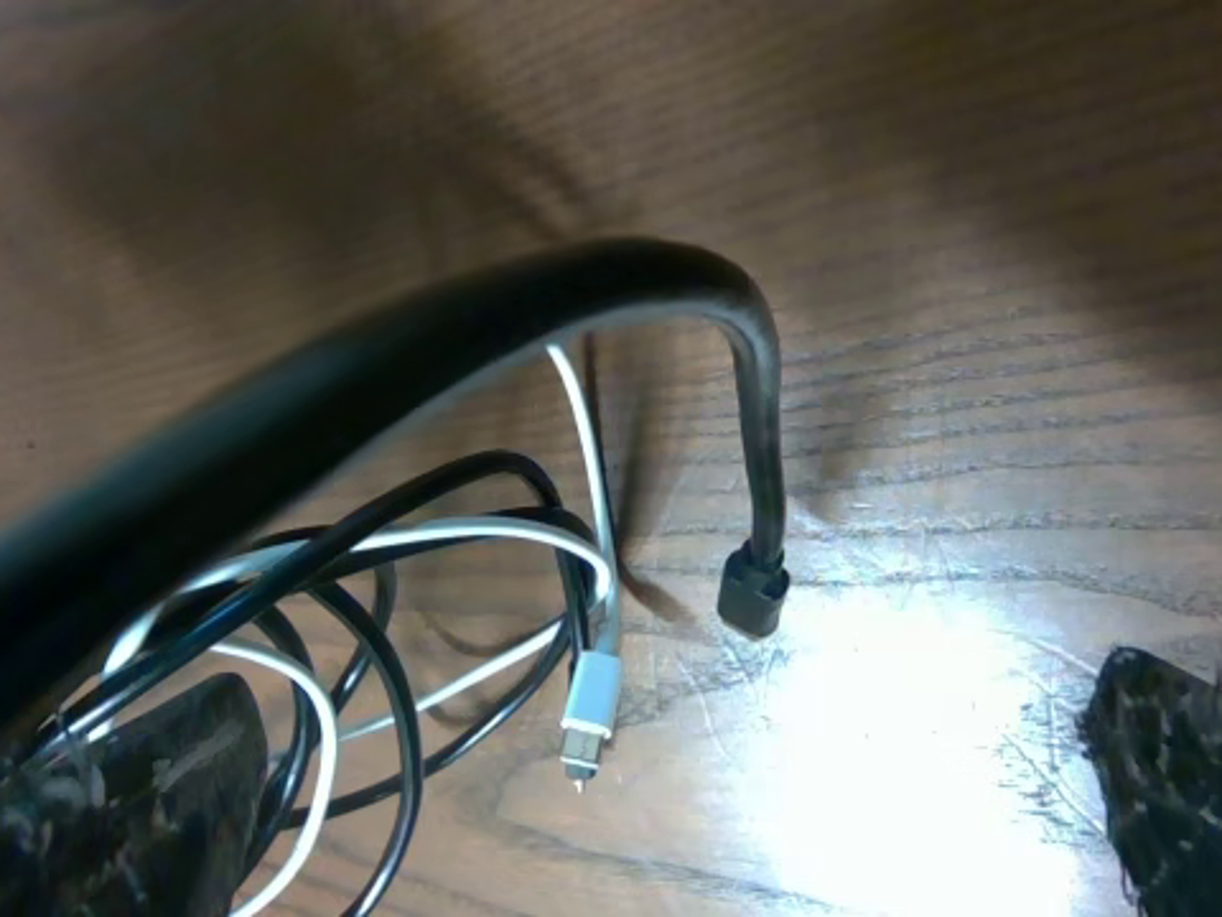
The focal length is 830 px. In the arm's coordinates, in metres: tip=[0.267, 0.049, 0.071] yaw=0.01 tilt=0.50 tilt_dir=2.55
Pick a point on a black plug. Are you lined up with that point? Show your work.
Black plug: at (752, 584)
Going straight down, the gripper lands at: (821, 569)
Error right in the picture: about -0.013 m
Error up in the picture: about -0.004 m
Picture right, in the arm's axes = (cos(yaw), sin(yaw)) = (cos(0.01), sin(0.01)) = (1.000, 0.010)
Picture up, in the arm's axes = (-sin(yaw), cos(yaw)) = (-0.010, 1.000)
Move = error right * picture right + error up * picture up = -0.013 * (1.000, 0.010) + (-0.004) * (-0.010, 1.000) = (-0.013, -0.004) m
Goal = tip + move = (0.267, 0.049) + (-0.013, -0.004) = (0.254, 0.045) m
Distance to move = sqrt((-0.013)^2 + (-0.004)^2) = 0.014 m
Lined up (within 0.02 m)? 0.014 < 0.02, so yes
